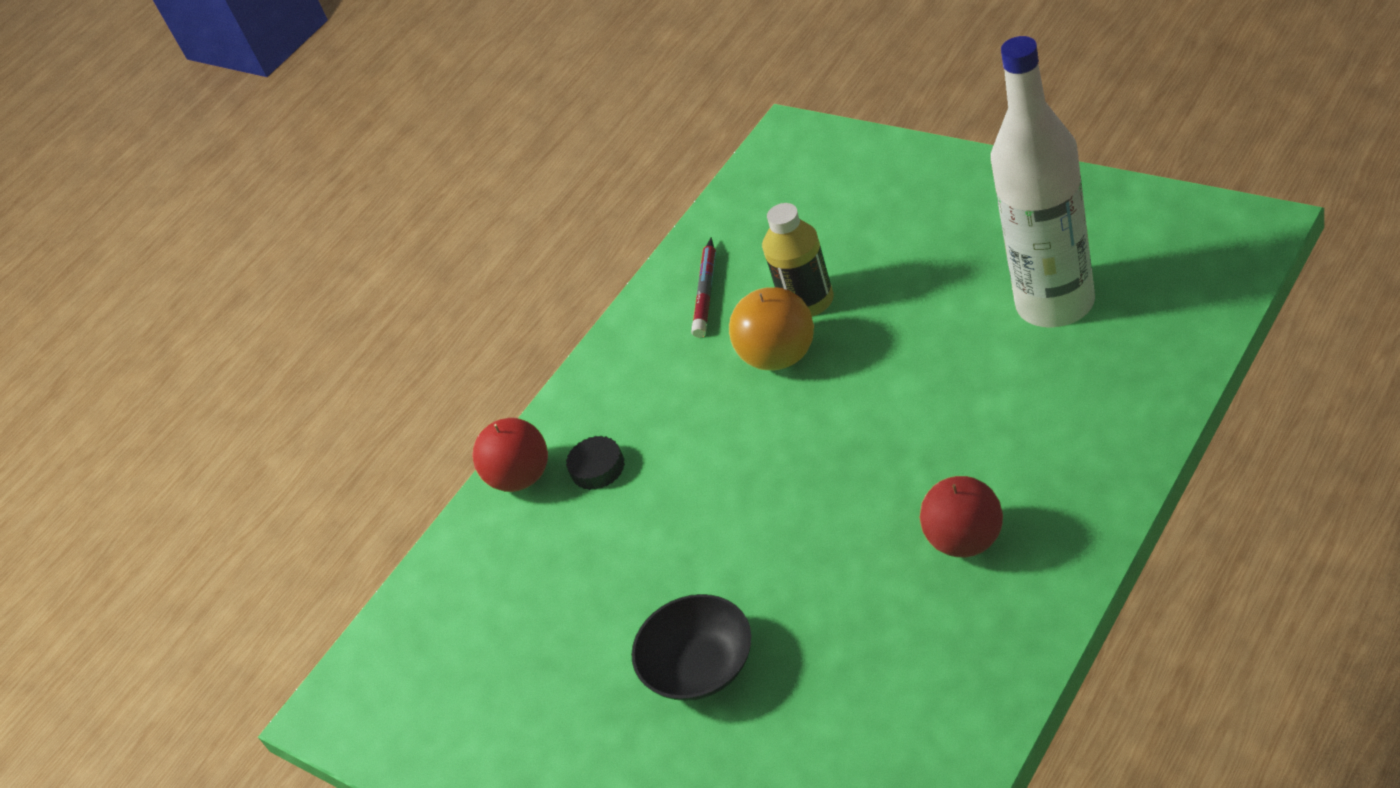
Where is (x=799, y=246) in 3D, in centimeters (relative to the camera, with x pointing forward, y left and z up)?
(163.4, -9.7, 14.4)

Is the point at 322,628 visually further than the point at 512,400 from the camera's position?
No

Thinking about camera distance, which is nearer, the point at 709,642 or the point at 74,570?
the point at 709,642

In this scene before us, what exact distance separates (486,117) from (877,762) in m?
2.414

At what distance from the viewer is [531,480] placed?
1605mm

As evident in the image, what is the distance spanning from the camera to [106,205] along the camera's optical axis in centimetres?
364.4

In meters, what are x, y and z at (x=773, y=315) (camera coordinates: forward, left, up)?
(1.602, -0.070, 0.075)

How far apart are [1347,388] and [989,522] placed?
4.198ft

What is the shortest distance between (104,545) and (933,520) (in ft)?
6.394

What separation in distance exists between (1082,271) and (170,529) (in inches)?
73.94

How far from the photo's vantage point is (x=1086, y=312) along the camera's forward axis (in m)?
1.599

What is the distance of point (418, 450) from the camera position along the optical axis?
287.4 centimetres

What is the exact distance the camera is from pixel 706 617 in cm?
145.4

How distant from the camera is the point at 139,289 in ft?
11.161

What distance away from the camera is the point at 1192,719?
216.7cm

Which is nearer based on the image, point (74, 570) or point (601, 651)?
point (601, 651)

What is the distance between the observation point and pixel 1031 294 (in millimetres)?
1577
